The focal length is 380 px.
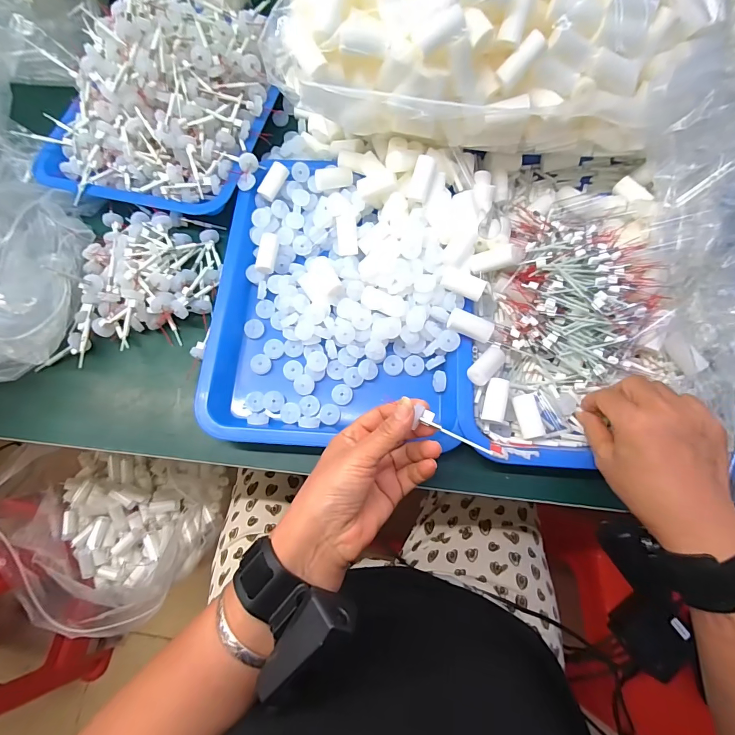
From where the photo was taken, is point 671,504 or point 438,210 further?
point 438,210

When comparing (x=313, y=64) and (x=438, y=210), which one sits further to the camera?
(x=438, y=210)

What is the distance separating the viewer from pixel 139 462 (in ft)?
2.304

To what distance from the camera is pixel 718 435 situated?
0.282m

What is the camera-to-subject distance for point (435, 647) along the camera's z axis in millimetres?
315

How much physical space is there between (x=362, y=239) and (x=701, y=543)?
379mm

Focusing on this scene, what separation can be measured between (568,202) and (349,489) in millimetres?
378

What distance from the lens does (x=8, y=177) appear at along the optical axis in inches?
17.72

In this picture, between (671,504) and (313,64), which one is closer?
(671,504)

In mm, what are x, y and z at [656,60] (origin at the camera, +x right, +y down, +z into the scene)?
(254, -270, 333)

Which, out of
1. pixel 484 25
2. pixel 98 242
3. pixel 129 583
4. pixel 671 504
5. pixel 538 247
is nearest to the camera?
pixel 671 504

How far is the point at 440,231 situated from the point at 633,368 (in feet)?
0.753

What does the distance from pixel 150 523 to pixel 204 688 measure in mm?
526

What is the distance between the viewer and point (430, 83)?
32.4 centimetres

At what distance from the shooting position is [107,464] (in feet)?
2.293

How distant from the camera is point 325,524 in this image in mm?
256

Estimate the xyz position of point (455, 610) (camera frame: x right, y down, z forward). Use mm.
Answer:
(89, 248, 387)

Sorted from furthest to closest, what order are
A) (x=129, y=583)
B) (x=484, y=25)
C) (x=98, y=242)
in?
(x=129, y=583), (x=98, y=242), (x=484, y=25)

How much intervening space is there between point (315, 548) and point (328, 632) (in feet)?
0.172

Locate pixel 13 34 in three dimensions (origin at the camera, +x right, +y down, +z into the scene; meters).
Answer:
(-0.425, -0.399, 0.447)

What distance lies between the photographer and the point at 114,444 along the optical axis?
1.268 feet

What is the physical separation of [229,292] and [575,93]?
1.241 ft

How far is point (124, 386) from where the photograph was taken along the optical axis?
1.334 ft
